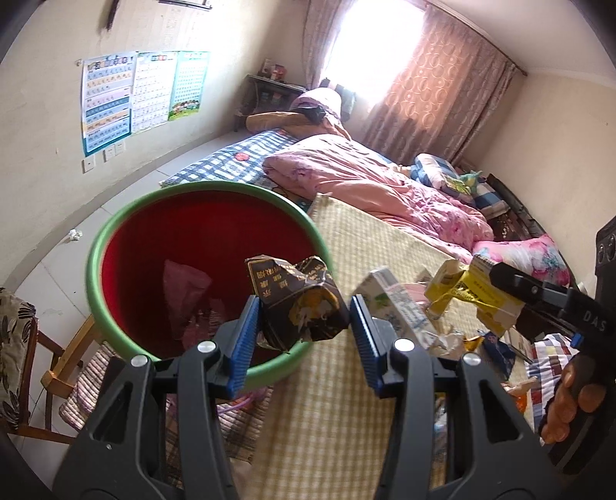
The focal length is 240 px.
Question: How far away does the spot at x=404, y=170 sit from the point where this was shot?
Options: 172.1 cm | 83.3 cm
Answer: 172.1 cm

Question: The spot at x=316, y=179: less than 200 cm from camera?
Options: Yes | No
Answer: Yes

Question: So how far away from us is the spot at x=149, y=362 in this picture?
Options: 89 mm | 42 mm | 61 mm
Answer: 61 mm

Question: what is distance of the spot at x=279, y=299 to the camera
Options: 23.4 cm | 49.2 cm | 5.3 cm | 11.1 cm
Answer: 11.1 cm

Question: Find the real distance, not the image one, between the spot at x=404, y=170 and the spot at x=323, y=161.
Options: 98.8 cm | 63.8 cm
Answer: 98.8 cm

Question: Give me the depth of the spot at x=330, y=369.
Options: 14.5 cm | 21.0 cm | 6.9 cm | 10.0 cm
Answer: 21.0 cm

